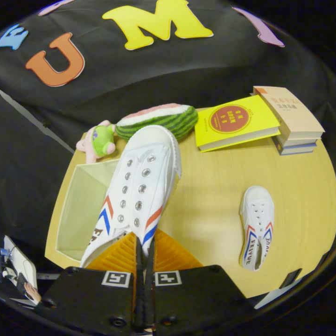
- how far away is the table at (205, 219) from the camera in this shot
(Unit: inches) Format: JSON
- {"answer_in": 14.3}
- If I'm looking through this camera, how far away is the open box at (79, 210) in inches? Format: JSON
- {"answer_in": 13.7}
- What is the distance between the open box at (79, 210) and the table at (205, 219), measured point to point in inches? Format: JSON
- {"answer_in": 13.5}
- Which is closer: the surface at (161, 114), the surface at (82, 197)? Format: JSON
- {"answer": "surface at (82, 197)"}
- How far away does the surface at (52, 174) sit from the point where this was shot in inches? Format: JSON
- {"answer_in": 31.5}
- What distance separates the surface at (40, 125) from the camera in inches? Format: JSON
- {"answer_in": 26.7}
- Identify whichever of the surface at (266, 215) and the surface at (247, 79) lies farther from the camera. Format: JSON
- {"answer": "surface at (247, 79)"}
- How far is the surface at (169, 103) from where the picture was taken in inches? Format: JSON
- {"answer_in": 25.1}
